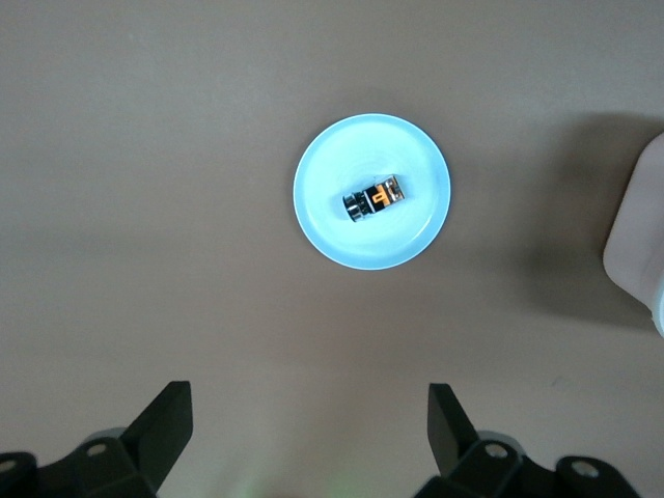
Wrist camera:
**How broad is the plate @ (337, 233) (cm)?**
18.7 cm

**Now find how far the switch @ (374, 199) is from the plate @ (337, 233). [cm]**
Around 7.4 cm, point to point.

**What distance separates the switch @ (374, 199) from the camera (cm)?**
Approximately 46.0 cm.

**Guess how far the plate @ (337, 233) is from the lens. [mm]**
Approximately 509 mm.

